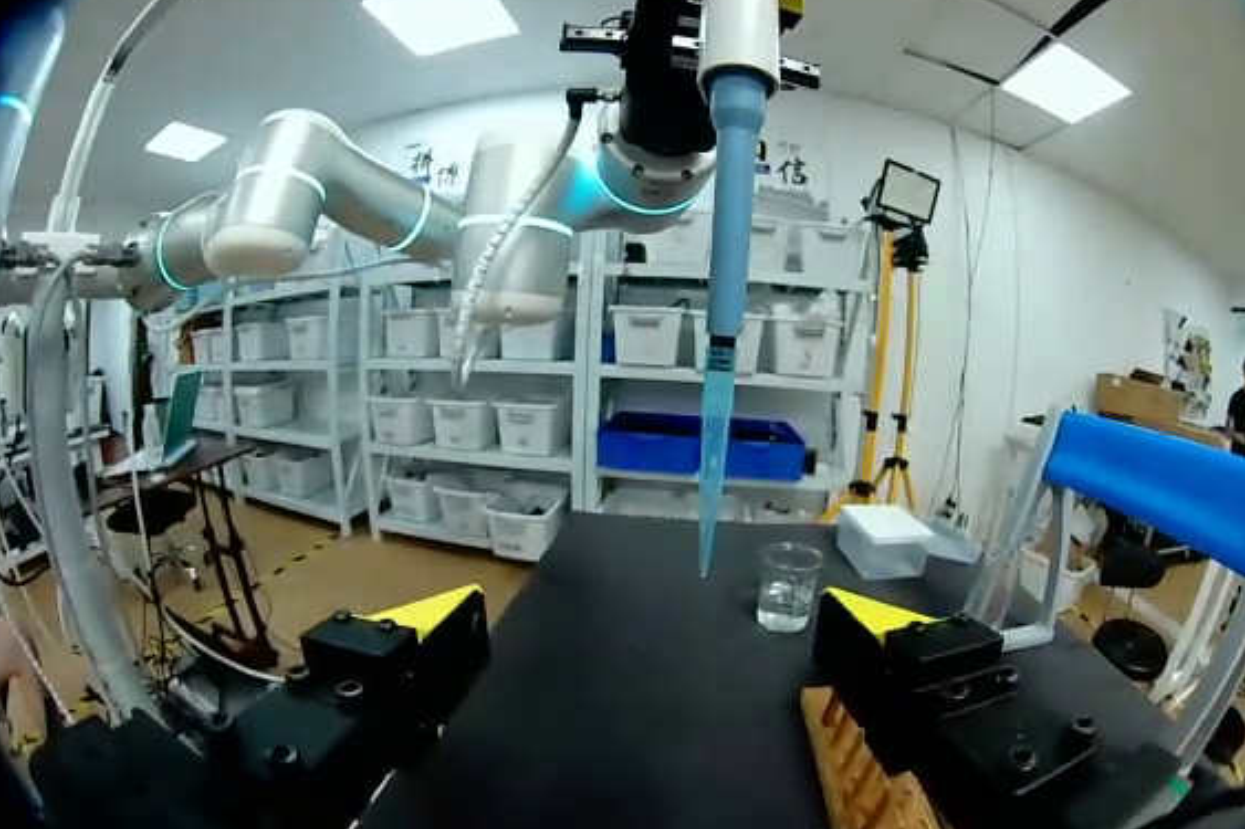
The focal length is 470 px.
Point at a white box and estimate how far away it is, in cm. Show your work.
Location: (649, 332)
Edges: (616, 334), (678, 337)
Apparent size = √((678 − 616)² + (337 − 334)²) = 62 px
Actual size ≈ 24.4 cm
Distance = focal length × actual size / apparent size = 470 × 24.4 / 62 = 185.0 cm
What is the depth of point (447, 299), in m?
2.353
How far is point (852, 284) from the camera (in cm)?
172.7
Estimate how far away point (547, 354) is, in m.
1.951
